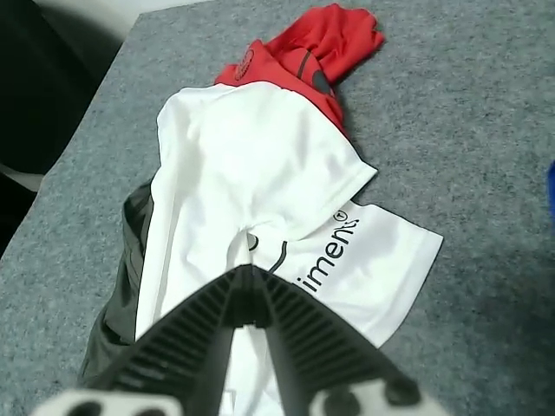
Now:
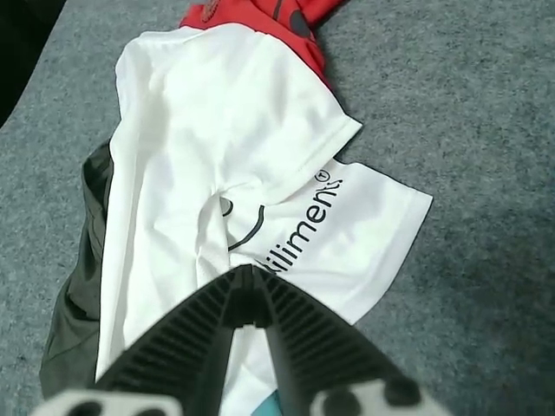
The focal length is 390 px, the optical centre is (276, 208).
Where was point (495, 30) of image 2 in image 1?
[498, 88]
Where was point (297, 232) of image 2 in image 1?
[316, 267]
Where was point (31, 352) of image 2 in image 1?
[65, 376]
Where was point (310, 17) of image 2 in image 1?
[330, 76]
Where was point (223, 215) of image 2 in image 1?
[249, 249]
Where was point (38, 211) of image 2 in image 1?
[79, 245]
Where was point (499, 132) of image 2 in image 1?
[504, 178]
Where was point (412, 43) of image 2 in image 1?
[422, 99]
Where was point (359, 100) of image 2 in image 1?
[374, 148]
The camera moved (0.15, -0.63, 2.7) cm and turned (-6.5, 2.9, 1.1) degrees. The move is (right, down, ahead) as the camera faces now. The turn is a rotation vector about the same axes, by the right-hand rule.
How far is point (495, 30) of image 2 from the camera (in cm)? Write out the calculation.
Same point in image 1: (498, 88)
Lens distortion: small
Corrected for the turn = (498, 88) rotated by (6.5, -2.9, -1.1) degrees = (479, 37)
Parallax in x = 479 - 495 = -16 px
Pixels from centre = 479 - 276 = 203 px
Depth = (focal length × move right - pixels from centre × move ahead) / parallax = (390 × 0.15 - 203 × 2.7) / (-16) = (58.5 - 548.1) / (-16) = -489.6 / (-16) = 30.6 cm
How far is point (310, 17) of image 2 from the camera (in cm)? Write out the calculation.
Same point in image 1: (330, 76)
Lens distortion: small
Corrected for the turn = (330, 76) rotated by (6.5, -2.9, -1.1) degrees = (309, 25)
Parallax in y = 25 - 17 = 8 px, too small to triangulate
Depth by eye ≈ 34.5 cm
